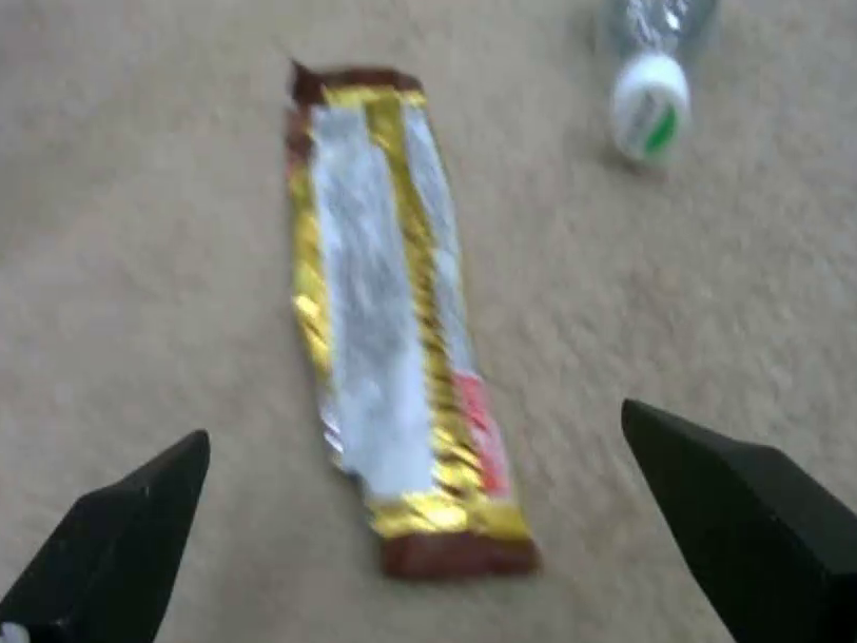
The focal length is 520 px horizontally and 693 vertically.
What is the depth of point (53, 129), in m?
0.238
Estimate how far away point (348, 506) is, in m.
0.156
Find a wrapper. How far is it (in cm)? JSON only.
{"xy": [396, 337], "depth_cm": 17.5}
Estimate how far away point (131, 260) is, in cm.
20.0
